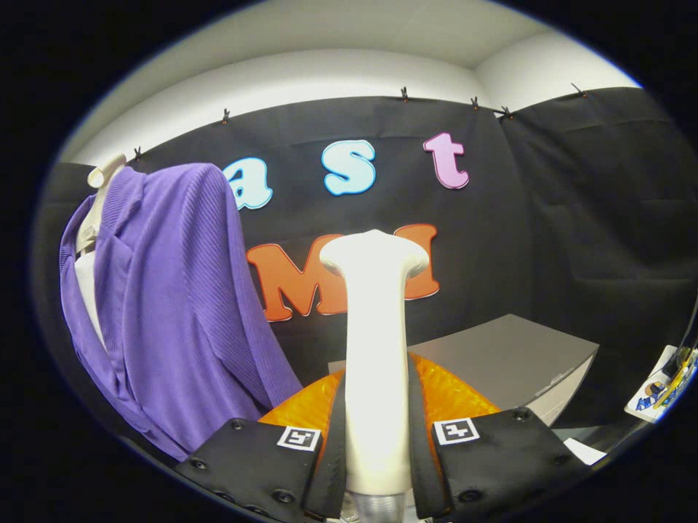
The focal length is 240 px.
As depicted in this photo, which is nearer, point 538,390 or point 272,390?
point 272,390

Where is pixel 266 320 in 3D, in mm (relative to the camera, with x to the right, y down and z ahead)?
(-92, 72, 242)

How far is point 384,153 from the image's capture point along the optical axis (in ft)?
2.626

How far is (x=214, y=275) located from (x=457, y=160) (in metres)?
0.971

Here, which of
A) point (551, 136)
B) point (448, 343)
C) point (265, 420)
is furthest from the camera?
point (551, 136)

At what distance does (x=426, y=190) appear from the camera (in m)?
0.824

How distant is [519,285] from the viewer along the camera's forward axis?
0.865 m

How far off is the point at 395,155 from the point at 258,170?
511 mm

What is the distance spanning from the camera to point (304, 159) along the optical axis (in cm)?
78.2

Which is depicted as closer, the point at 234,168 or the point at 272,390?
the point at 272,390

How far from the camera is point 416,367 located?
4.51 inches

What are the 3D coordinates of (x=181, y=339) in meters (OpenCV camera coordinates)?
(-0.158, 0.078, 0.167)

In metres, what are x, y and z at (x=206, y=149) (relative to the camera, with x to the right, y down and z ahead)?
(-0.614, -0.535, 0.758)

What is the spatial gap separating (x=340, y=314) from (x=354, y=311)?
71.0 cm

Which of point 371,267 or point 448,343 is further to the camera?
point 448,343

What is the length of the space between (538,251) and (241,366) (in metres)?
1.172

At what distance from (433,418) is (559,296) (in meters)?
1.141

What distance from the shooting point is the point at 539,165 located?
0.746 metres

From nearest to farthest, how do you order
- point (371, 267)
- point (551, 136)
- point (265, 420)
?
1. point (265, 420)
2. point (371, 267)
3. point (551, 136)

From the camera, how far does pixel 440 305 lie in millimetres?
868

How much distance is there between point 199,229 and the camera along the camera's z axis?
19.0 cm

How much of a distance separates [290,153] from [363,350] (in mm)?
867

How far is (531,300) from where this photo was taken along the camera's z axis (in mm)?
866
